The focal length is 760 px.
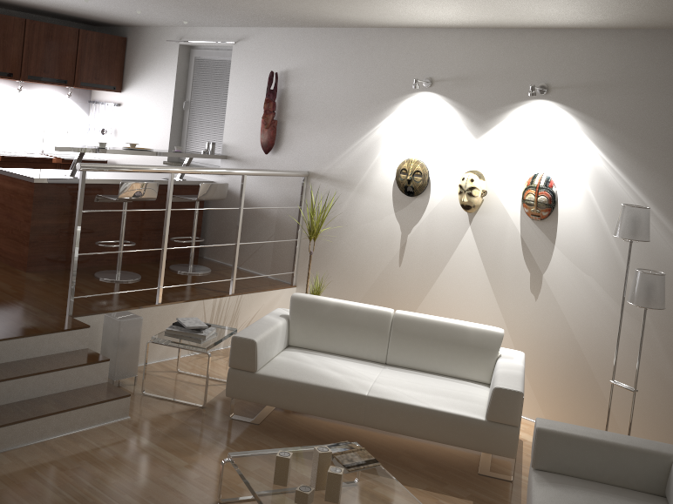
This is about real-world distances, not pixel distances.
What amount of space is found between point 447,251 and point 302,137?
5.89 feet

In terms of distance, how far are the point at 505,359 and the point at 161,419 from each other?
2193 millimetres

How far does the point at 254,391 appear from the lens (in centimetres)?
482

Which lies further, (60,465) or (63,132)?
(63,132)

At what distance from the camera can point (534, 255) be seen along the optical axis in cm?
555

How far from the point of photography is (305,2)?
5.32 metres

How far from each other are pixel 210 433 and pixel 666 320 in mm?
2958

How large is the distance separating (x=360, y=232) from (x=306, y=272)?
2.37ft

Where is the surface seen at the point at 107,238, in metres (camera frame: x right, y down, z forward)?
(-2.06, -0.12, 6.86)

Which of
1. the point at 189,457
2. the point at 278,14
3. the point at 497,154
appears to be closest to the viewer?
the point at 189,457

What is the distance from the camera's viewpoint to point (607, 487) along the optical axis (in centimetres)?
378

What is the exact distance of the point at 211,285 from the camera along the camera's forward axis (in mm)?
6653

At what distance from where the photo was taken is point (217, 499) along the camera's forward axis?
403 centimetres

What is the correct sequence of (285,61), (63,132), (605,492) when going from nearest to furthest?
(605,492)
(285,61)
(63,132)

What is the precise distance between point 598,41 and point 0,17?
565 centimetres

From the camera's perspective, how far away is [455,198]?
19.4 feet

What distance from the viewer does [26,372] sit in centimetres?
455

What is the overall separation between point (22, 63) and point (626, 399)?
20.8 feet

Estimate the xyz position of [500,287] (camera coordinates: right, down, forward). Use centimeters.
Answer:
(121, 26, 573)

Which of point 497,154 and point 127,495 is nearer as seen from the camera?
point 127,495

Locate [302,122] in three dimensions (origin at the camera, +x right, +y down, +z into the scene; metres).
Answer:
(-0.31, -1.18, 6.87)

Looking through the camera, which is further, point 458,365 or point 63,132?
point 63,132

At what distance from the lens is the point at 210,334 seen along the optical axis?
5.28 m
